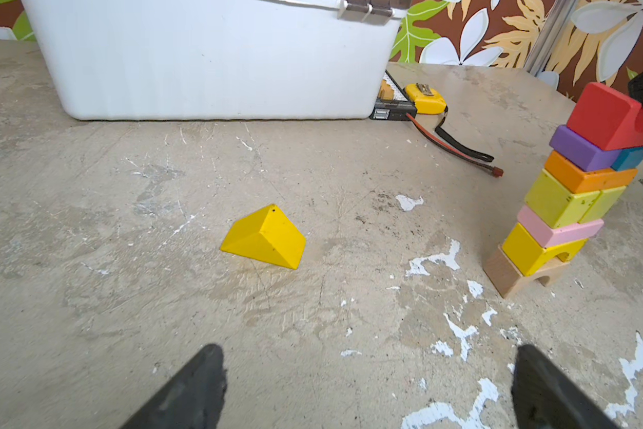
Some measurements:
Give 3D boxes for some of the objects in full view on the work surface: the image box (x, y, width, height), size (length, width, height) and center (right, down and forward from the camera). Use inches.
- yellow triangular block: [221, 204, 85, 66]; [2.2, 1.0, 1.2]; [-1.5, 0.4, 10.4] in

